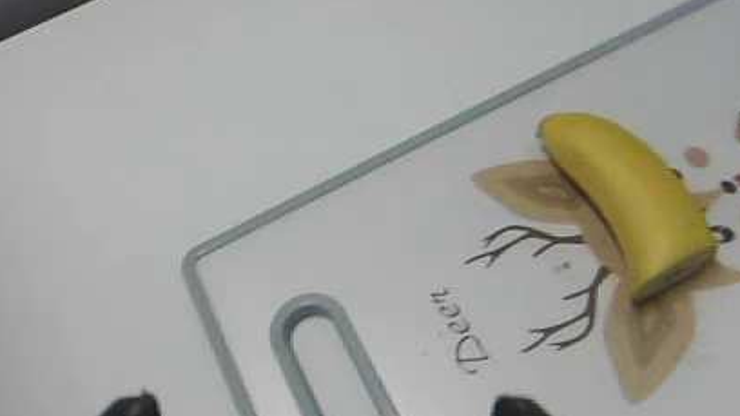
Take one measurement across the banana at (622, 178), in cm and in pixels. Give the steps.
Actual span ≈ 9.3 cm
Endpoints: (585, 114), (681, 278)
Span in pixels = √((681 − 585)² + (278 − 114)²) = 190 px
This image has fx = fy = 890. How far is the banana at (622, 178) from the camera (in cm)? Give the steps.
Depth = focal length × actual span / span in pixels = 890 × 9.3 / 190 = 43.6 cm
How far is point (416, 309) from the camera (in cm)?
43.2
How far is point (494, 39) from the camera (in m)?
0.516
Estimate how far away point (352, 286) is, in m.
0.445
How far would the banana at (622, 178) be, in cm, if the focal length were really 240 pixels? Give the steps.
Depth = focal length × actual span / span in pixels = 240 × 9.3 / 190 = 11.7 cm
